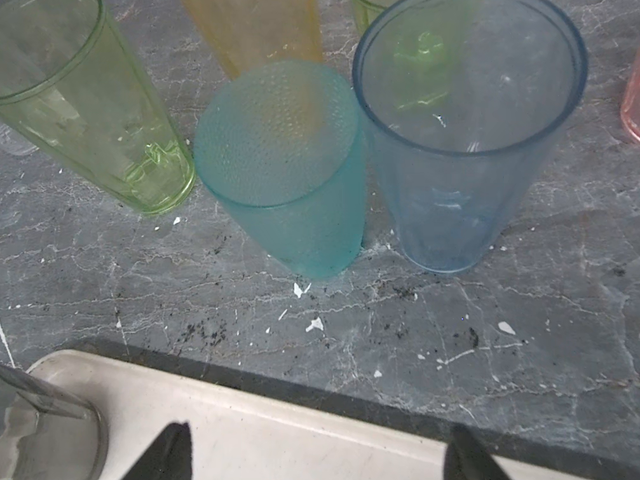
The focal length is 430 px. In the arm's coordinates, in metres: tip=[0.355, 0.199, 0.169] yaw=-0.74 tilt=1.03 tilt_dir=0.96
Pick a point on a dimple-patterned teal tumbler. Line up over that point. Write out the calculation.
Dimple-patterned teal tumbler: at (276, 138)
Going straight down, the gripper lands at: (369, 461)
Offset right in the picture: about -0.024 m
Offset up in the picture: about 0.117 m
Picture right, in the arm's axes = (cos(yaw), sin(yaw)) = (cos(-0.74), sin(-0.74)) = (0.738, -0.674)
Picture up, in the arm's axes = (-sin(yaw), cos(yaw)) = (0.674, 0.738)
Move = offset right * picture right + offset up * picture up = -0.024 * (0.738, -0.674) + 0.117 * (0.674, 0.738) = (0.061, 0.103) m
Goal = tip + move = (0.355, 0.199) + (0.061, 0.103) = (0.416, 0.302) m
Distance to move = sqrt(0.061^2 + 0.103^2) = 0.120 m
Already lined up (within 0.02 m)? 0.120 >= 0.02, so no
